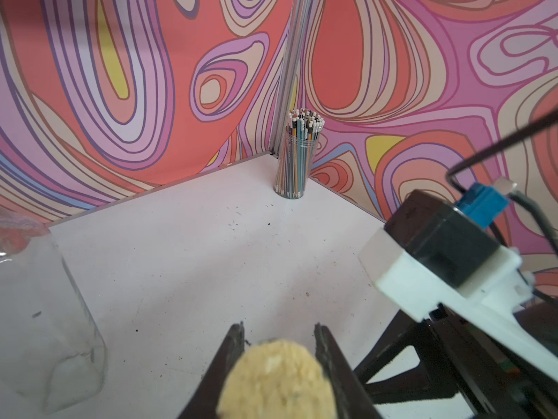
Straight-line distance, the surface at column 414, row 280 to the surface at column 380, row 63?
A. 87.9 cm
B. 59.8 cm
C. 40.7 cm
B
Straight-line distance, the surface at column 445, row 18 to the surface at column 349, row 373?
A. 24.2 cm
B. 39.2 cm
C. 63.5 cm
C
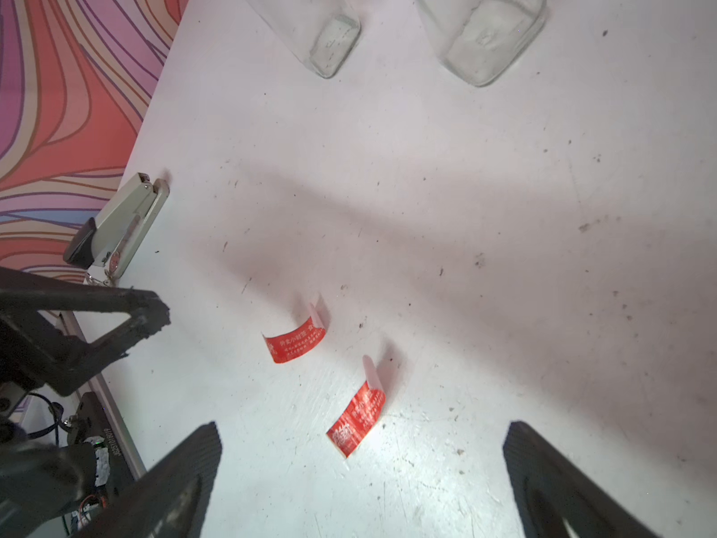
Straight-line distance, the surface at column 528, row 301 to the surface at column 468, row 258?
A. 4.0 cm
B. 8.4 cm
A
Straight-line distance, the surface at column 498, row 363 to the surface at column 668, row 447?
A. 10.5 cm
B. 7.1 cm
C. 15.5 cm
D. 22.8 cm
B
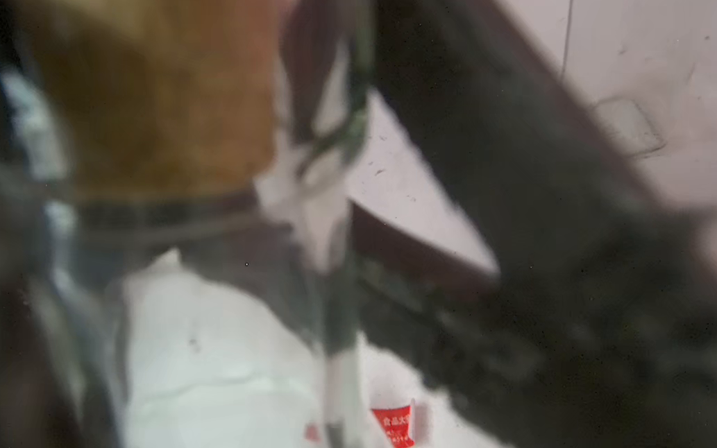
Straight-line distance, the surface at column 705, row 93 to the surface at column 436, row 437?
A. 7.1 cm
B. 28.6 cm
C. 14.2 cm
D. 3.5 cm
B
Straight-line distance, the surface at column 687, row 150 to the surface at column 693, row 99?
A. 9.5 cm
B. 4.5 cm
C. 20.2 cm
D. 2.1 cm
B
